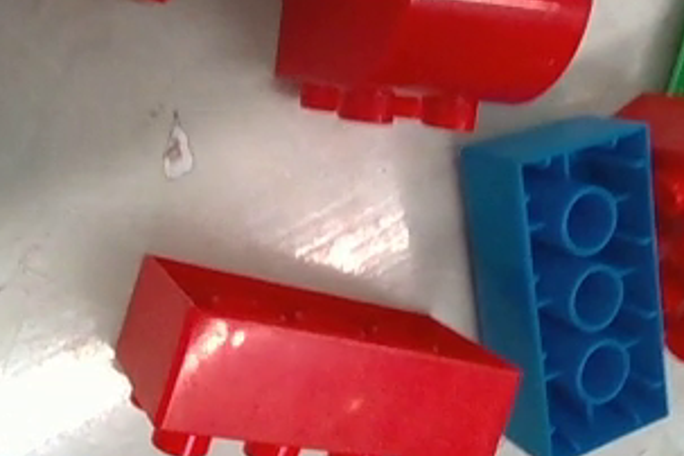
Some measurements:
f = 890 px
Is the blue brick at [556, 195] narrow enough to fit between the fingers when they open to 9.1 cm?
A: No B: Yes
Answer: B
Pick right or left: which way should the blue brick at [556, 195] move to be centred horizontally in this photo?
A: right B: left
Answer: B
